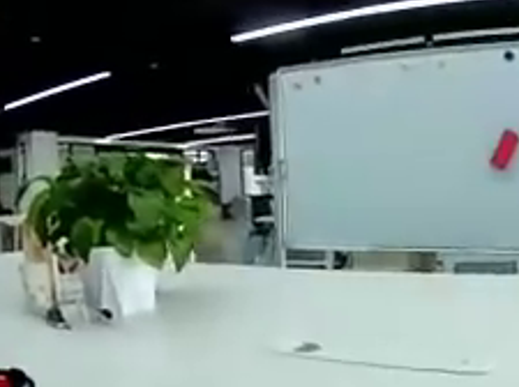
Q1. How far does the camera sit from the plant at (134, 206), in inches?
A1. About 31.3 in.

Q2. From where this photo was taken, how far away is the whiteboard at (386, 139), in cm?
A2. Close to 138.9 cm.

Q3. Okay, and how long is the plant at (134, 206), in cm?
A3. 32.9 cm end to end.

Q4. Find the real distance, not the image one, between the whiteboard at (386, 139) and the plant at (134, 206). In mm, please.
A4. Just about 884 mm.

